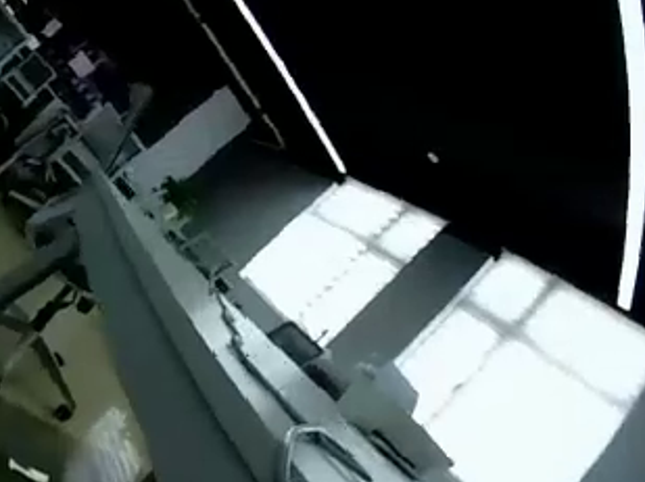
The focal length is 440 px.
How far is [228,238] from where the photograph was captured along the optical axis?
18.045 ft

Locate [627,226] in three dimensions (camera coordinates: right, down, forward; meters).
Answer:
(2.040, -0.201, 2.454)

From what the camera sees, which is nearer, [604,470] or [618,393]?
[604,470]

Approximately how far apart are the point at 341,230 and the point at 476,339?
197.0 centimetres

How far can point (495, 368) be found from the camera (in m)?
3.080

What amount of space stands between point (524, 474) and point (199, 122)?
514.3 centimetres

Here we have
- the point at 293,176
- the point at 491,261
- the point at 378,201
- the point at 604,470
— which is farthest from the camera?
the point at 293,176

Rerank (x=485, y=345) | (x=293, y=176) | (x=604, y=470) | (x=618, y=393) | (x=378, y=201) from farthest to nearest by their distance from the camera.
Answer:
1. (x=293, y=176)
2. (x=378, y=201)
3. (x=485, y=345)
4. (x=618, y=393)
5. (x=604, y=470)

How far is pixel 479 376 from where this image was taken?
3096 mm

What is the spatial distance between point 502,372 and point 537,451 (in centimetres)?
68.5

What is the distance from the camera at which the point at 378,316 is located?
3.789 meters

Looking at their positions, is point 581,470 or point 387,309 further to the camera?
point 387,309

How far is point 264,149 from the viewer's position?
21.566 feet

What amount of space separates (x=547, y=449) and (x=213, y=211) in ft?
16.573

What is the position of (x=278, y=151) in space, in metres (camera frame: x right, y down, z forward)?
(-0.618, -1.310, 6.271)

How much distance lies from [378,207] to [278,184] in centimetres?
162.1

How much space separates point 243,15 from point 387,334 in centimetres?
348.7

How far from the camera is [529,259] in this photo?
3.506 metres

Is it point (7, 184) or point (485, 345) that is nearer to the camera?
point (7, 184)

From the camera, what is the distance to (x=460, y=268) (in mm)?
3762

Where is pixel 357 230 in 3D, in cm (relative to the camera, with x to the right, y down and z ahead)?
(37.2, -11.3, 463.4)

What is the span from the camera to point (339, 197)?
16.794ft

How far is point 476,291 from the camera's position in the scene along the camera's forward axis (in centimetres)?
359.2
